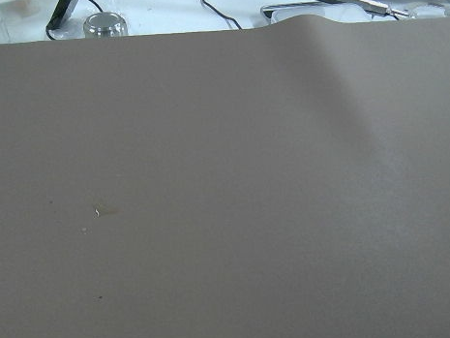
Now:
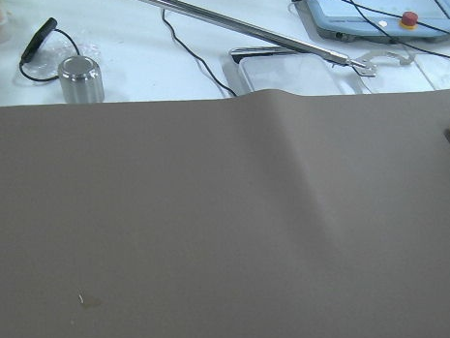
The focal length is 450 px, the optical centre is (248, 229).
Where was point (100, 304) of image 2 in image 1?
[117, 213]
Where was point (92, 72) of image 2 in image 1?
[117, 26]
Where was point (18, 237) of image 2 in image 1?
[31, 153]
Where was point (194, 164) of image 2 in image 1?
[223, 84]
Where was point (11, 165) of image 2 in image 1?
[27, 90]
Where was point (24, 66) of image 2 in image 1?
[51, 31]
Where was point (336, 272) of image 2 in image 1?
[392, 180]
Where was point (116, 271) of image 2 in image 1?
[137, 182]
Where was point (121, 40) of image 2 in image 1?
[149, 7]
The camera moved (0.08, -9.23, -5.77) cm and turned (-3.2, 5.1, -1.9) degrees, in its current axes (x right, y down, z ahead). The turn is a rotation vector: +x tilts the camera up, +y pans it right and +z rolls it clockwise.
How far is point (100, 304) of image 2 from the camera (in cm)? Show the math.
Match in image 1: (117, 213)
Lens distortion: small
Corrected for the turn = (117, 213) rotated by (3.2, -5.1, 1.9) degrees = (73, 182)
Parallax in y = 182 − 304 = -122 px
Pixels from centre = 182 − 229 = -47 px
Depth = (focal length × move down − pixels from centre × move ahead) ÷ parallax = (450 × (-9.23) − (-47) × (-5.77)) ÷ (-122) = (-4153.5 − 271.19) ÷ (-122) = -4424.69 ÷ (-122) = 36.3 cm
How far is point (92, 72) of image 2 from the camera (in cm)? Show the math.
Match in image 1: (117, 26)
Lens distortion: small
Corrected for the turn = (117, 26) rotated by (3.2, -5.1, 1.9) degrees = (76, -17)
Parallax in y = -17 − 72 = -89 px
Pixels from centre = -17 − 229 = -246 px
Depth = (focal length × move down − pixels from centre × move ahead) ÷ parallax = (450 × (-9.23) − (-246) × (-5.77)) ÷ (-89) = (-4153.5 − 1419.42) ÷ (-89) = -5572.92 ÷ (-89) = 62.6 cm
